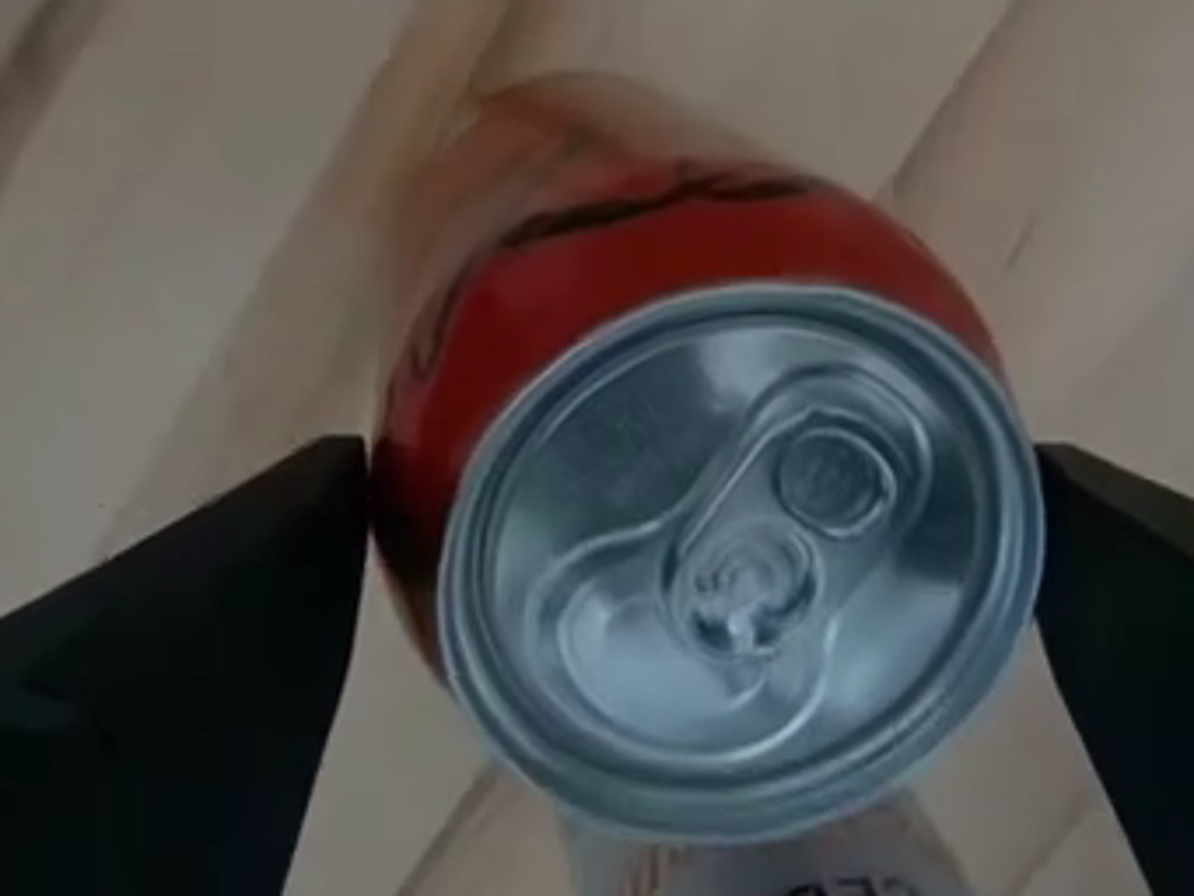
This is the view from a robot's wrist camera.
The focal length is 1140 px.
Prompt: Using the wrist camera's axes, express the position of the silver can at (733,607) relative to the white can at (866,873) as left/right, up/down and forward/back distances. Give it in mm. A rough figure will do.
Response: 21 to the left / 46 up / 45 back

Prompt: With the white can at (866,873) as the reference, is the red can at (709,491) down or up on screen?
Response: up

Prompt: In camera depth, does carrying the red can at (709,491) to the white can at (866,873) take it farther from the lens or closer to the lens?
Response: farther

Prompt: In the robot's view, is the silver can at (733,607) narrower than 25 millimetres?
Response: No

